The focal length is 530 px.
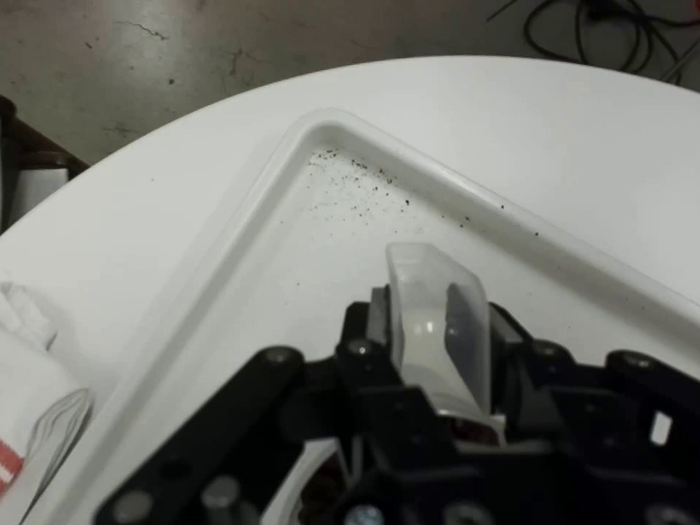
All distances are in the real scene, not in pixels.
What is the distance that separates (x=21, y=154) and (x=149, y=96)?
608 mm

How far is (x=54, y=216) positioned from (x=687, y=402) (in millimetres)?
399

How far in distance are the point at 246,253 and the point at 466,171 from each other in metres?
0.167

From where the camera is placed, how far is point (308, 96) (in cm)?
40.5

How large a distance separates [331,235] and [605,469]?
29.5cm

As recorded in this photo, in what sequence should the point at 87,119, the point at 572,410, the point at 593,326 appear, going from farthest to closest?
the point at 87,119, the point at 593,326, the point at 572,410

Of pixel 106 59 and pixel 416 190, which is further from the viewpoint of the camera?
pixel 106 59

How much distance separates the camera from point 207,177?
38.9cm

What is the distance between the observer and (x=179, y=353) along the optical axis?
1.158 ft

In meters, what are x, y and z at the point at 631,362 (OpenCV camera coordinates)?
(0.063, 0.022, 0.123)

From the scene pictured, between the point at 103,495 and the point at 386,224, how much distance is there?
25.8 cm

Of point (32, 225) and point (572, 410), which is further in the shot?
point (32, 225)

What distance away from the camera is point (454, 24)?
51.31 inches

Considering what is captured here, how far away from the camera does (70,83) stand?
1.264 meters

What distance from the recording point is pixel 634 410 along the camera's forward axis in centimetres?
11.9

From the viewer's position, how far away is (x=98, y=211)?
1.258ft

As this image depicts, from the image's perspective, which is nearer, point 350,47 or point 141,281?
point 141,281

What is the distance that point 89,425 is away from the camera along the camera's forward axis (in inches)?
13.54

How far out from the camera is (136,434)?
0.344 metres

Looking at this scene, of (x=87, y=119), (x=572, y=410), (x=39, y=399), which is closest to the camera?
(x=572, y=410)

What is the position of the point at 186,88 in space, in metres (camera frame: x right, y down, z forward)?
(-0.390, -0.414, 1.252)

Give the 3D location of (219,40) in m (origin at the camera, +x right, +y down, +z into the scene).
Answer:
(-0.316, -0.538, 1.280)

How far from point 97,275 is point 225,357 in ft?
0.370
